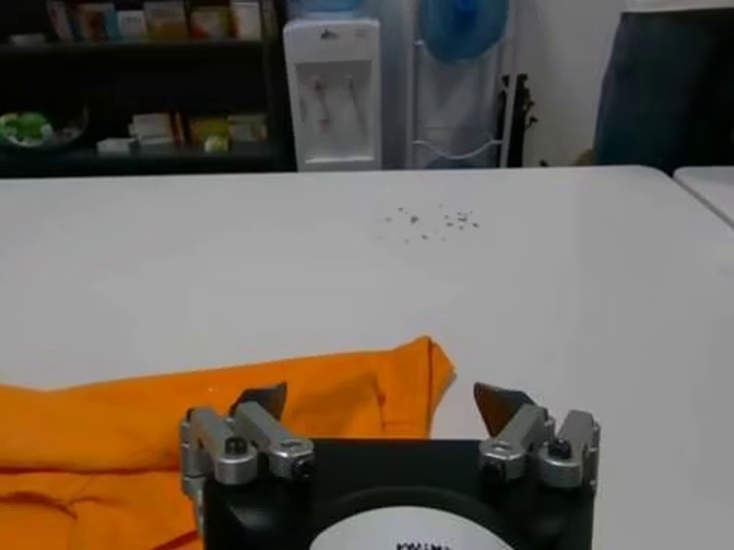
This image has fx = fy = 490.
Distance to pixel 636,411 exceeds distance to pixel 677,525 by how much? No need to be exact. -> roughly 6 centimeters
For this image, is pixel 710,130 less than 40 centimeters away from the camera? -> no
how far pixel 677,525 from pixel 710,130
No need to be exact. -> roughly 80 centimeters
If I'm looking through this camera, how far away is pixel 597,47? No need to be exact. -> roughly 181 centimeters
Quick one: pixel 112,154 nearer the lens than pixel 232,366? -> no
